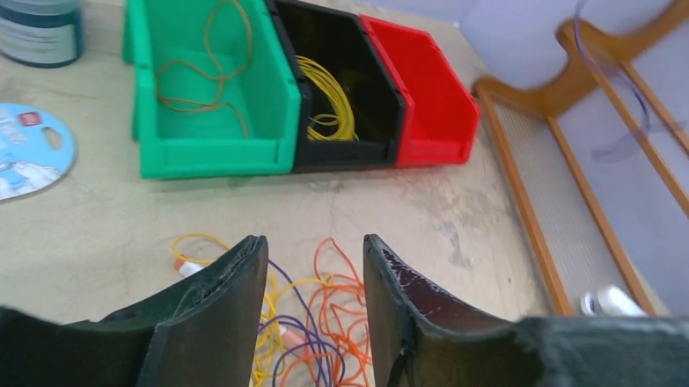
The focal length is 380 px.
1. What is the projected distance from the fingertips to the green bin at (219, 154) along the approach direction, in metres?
0.130 metres.
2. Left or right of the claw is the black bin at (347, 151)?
It's right for the black bin at (347, 151).
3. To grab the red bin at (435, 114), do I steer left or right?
My answer: right.
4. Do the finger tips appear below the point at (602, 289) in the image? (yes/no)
No.
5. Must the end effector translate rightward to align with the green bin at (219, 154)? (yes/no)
No
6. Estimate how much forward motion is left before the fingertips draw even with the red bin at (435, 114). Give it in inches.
I'd say 12.2 inches.
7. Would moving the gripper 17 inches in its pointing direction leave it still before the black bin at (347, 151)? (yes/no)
No
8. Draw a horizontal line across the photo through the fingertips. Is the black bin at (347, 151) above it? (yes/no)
Yes.
